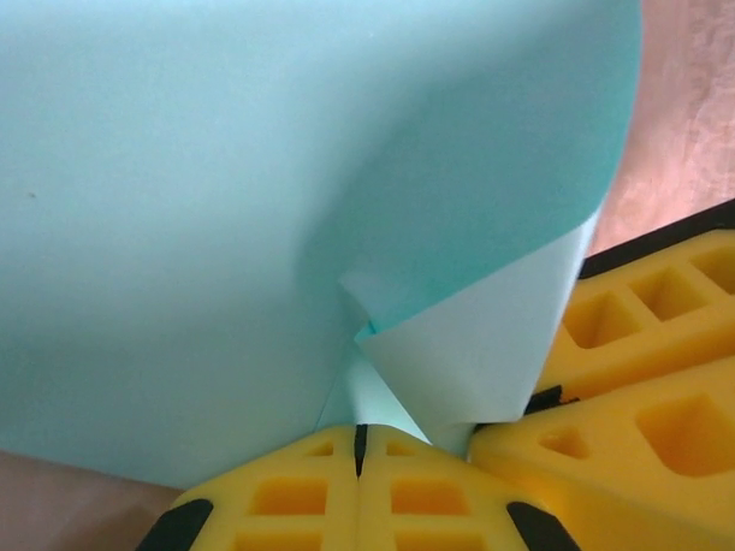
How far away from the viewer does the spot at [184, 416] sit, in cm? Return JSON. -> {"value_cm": 7.2}
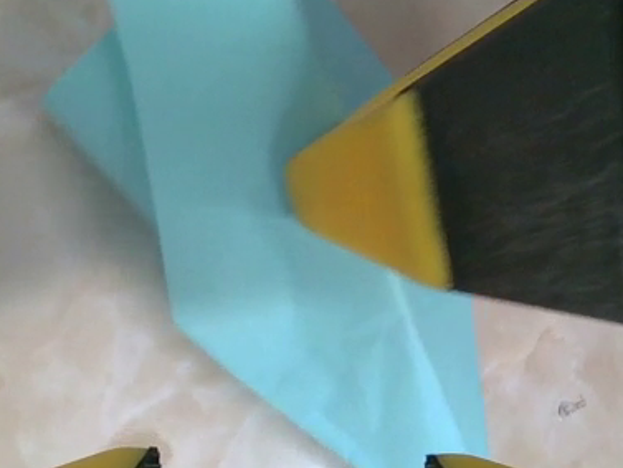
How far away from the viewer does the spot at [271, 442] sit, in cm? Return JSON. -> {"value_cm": 18.2}
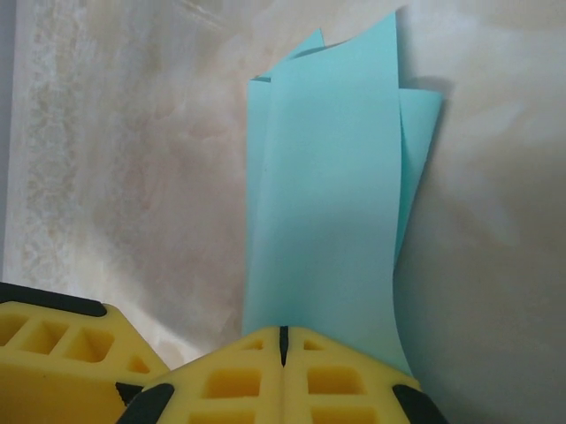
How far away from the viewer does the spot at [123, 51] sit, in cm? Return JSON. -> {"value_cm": 20.1}
